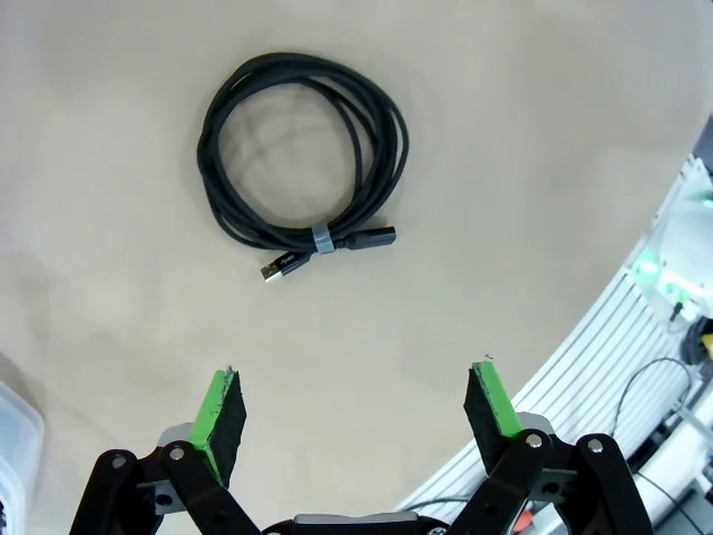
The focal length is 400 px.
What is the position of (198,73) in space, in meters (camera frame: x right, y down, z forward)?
(-0.105, -0.135, 0.234)

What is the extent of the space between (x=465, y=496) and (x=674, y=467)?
581mm

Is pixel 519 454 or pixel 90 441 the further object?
pixel 90 441

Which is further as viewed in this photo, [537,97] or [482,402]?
[537,97]

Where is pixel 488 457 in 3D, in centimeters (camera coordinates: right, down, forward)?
(4.0, 5.6, 11.0)

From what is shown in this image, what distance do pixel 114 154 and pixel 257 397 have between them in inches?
8.63

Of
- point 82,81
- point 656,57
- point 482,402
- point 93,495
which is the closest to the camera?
point 93,495

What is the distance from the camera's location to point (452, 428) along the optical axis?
0.36 m

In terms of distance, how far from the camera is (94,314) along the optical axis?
27.4 centimetres

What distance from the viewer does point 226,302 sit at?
0.29 metres

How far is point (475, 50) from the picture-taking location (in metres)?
0.25

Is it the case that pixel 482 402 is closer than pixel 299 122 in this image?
Yes

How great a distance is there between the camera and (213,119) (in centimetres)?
22.9

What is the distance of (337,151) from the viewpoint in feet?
0.87

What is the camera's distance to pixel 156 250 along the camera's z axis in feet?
0.88

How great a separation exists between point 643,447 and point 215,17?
40.32 inches

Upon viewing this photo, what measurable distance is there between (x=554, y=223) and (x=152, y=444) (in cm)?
40.4

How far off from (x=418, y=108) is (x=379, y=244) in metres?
0.10

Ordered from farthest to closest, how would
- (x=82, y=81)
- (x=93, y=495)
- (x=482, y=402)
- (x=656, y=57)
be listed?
1. (x=656, y=57)
2. (x=82, y=81)
3. (x=482, y=402)
4. (x=93, y=495)

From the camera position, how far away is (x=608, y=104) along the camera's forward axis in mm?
278

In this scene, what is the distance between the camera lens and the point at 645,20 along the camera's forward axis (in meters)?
0.26

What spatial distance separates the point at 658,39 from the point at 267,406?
0.51 metres

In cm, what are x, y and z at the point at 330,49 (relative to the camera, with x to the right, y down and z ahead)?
(-1.7, -15.0, 24.2)
